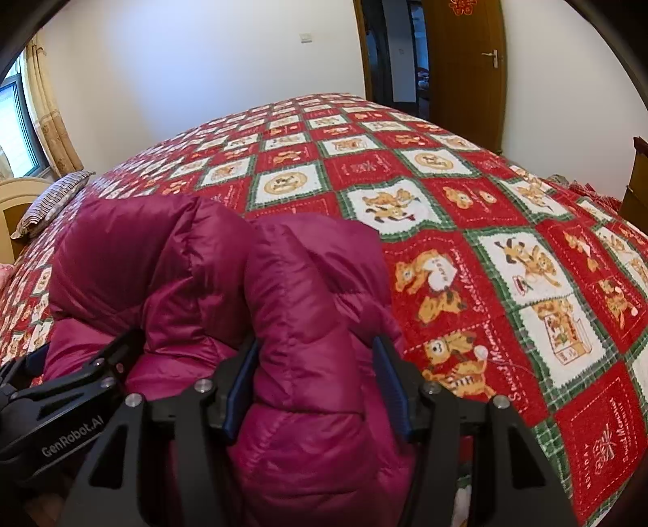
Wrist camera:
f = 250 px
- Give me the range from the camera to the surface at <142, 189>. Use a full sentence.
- In this image, the depth of the surface at <142, 189> is roughly 40.7 cm.
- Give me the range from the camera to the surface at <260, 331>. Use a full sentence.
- In this image, the depth of the surface at <260, 331> is roughly 8.9 cm.
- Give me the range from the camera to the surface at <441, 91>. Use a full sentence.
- In this image, the depth of the surface at <441, 91> is roughly 168.7 cm.
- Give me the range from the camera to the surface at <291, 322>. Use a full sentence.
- In this image, the depth of the surface at <291, 322> is roughly 8.1 cm.
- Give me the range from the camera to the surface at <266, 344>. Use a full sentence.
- In this image, the depth of the surface at <266, 344> is roughly 8.4 cm.
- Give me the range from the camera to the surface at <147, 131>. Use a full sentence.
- In this image, the depth of the surface at <147, 131> is roughly 147.7 cm.
